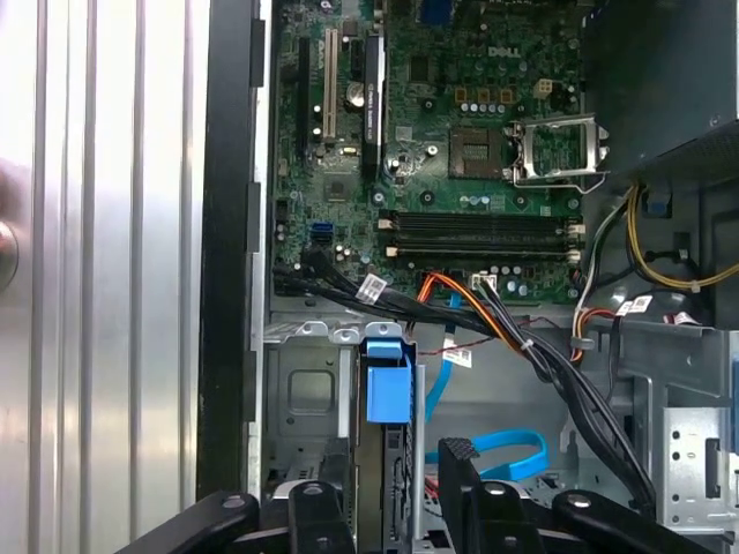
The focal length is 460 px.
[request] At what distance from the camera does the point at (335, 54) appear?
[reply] Approximately 348 millimeters
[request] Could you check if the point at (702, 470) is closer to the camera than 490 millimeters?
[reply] Yes
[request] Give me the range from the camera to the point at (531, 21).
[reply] Approximately 369 millimeters
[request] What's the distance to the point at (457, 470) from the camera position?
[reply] Approximately 126 millimeters
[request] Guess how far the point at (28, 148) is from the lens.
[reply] Approximately 372 millimeters
